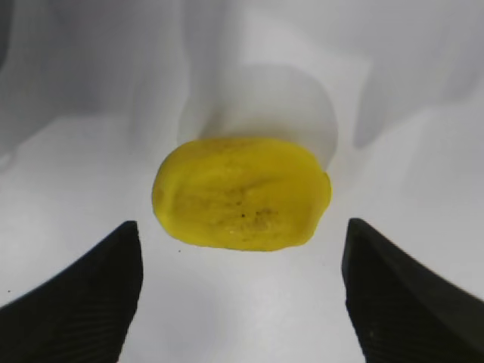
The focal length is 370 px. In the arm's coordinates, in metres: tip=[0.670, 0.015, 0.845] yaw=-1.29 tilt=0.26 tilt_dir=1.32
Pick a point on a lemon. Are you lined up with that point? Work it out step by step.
Lemon: at (242, 192)
Where the gripper would land: (244, 236)
Offset right in the image ≈ -0.001 m
Offset up in the image ≈ 0.015 m
Image right, in the arm's axes = (cos(yaw), sin(yaw)) = (cos(-1.29), sin(-1.29)) = (0.277, -0.961)
Image up, in the arm's axes = (-sin(yaw), cos(yaw)) = (0.961, 0.277)
Move = offset right × image right + offset up × image up = -0.001 × (0.277, -0.961) + 0.015 × (0.961, 0.277) = (0.014, 0.005) m
New position = tip + move = (0.670, 0.015) + (0.014, 0.005) = (0.684, 0.020) m
Length of the move = √(0.014² + 0.005²) = 0.015 m
Lined up (within 0.02 m)? 0.015 < 0.02, so yes
